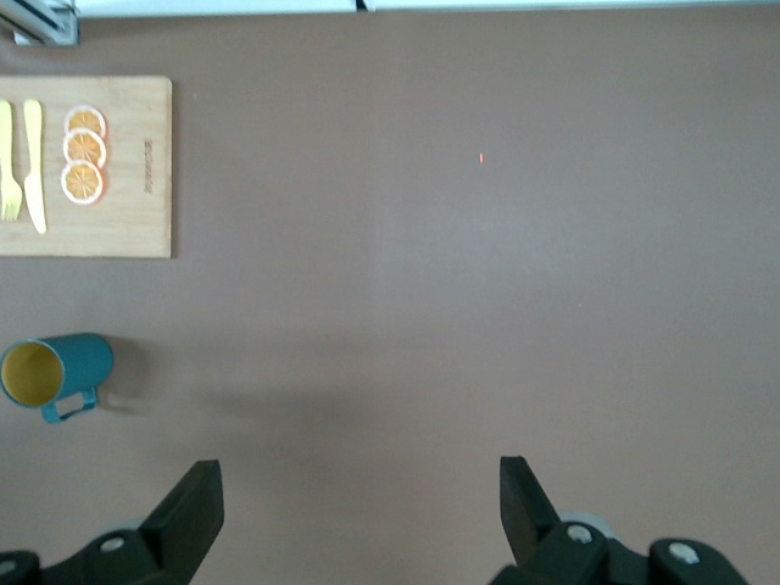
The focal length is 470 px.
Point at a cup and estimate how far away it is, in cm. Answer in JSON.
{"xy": [44, 371], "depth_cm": 59.5}
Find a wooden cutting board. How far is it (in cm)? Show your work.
Position in the image: (126, 224)
Edges: (85, 77), (85, 256)
Size in pixels = 256 - 77 = 179 px
Physical size: about 23.6 cm
Distance from the camera = focal length * physical size / size in pixels = 470 * 23.6 / 179 = 62.0 cm
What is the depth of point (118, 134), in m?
0.61
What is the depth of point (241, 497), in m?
0.64
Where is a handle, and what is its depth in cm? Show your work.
Position in the image: (33, 115)
Edges: (32, 99), (38, 174)
Size in pixels = sqrt((38 - 32)^2 + (174 - 99)^2) = 75 px
Physical size: about 9.8 cm
Distance from the camera = focal length * physical size / size in pixels = 470 * 9.8 / 75 = 61.4 cm
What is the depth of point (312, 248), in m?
0.62
